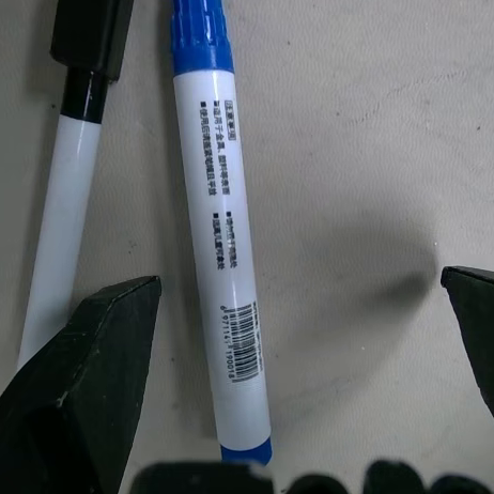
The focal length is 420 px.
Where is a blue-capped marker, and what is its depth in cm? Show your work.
Location: (218, 211)
Opposite edges: (190, 225), (248, 219)
Size in pixels = √((248 − 190)² + (225 − 219)²) = 58 px
True size ≈ 1.3 cm
Distance = focal length × true size ÷ size in pixels = 420 × 1.3 ÷ 58 = 9.4 cm
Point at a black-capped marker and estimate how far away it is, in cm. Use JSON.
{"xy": [68, 185], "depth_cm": 9.1}
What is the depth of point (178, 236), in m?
0.106
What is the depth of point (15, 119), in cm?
9.8
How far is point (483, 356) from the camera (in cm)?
8.6
